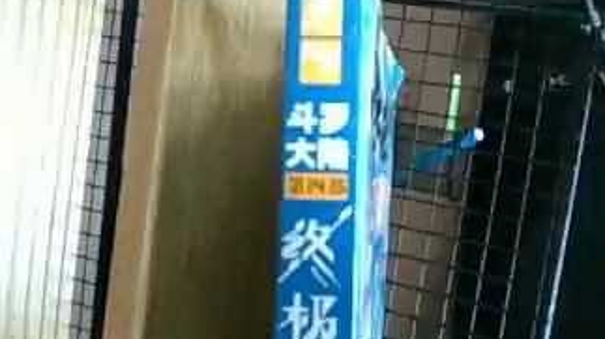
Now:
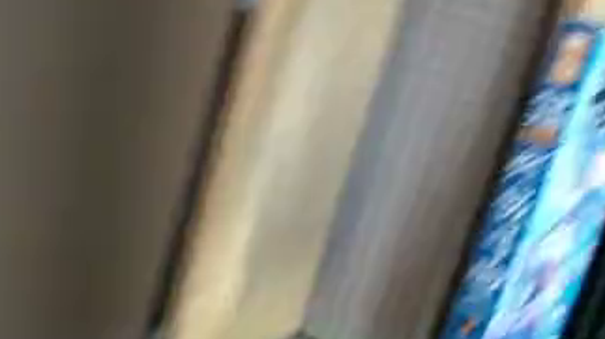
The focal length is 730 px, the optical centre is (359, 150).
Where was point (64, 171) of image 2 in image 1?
out of view
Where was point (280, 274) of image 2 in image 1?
out of view
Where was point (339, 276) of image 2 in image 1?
out of view
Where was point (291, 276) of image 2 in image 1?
out of view
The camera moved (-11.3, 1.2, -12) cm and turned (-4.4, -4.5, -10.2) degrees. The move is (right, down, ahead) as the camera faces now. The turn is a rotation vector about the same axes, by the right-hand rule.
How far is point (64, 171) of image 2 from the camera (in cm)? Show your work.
Match in image 1: out of view, so can't triangulate
Depth: about 29.2 cm
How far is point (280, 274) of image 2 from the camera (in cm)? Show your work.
Match in image 1: out of view, so can't triangulate
Depth: about 46.0 cm
